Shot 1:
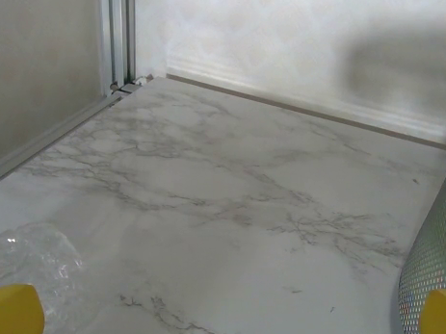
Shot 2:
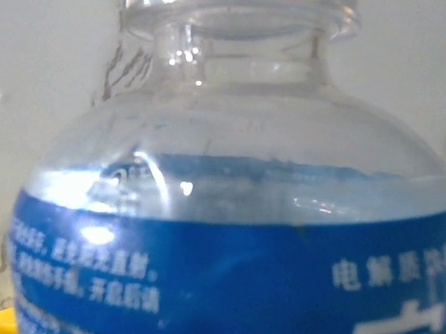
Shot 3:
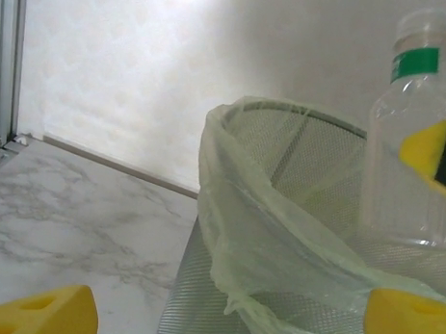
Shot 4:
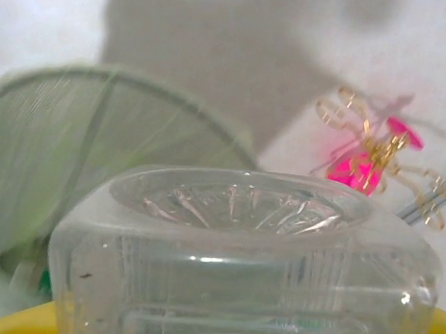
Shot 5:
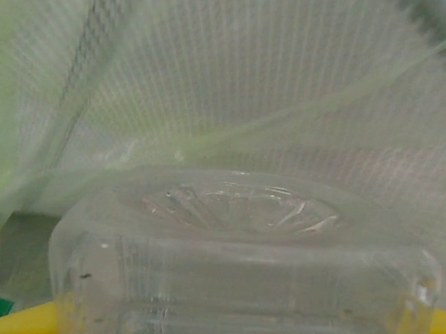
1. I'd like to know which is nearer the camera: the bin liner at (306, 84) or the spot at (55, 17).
the spot at (55, 17)
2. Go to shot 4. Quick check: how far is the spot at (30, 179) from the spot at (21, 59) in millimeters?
232 mm
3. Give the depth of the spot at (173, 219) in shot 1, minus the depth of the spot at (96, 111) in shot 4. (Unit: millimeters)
-85 mm
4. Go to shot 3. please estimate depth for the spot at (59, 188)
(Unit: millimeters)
587 mm
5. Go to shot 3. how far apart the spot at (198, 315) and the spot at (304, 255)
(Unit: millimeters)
155 mm
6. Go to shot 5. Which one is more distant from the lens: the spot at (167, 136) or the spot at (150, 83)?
the spot at (167, 136)
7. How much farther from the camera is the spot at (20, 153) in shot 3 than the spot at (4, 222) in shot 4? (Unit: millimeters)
217 mm
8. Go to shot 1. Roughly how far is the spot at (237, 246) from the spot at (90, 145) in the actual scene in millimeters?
178 mm
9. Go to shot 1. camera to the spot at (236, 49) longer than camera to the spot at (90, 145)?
yes
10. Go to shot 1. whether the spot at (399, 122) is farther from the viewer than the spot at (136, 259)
yes
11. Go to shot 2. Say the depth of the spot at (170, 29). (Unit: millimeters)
84 mm
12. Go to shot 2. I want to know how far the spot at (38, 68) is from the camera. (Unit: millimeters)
82 mm
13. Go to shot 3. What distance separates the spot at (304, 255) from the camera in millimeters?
208 mm
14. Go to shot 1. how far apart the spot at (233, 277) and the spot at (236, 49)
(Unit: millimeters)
329 mm
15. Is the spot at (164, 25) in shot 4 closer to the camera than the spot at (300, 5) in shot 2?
no
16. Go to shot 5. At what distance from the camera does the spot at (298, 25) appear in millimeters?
103 mm
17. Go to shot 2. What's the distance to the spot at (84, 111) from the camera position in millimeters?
84 mm
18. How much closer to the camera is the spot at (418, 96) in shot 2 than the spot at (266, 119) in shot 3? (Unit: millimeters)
302 mm
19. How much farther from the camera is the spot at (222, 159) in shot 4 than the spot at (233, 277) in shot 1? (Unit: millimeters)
152 mm
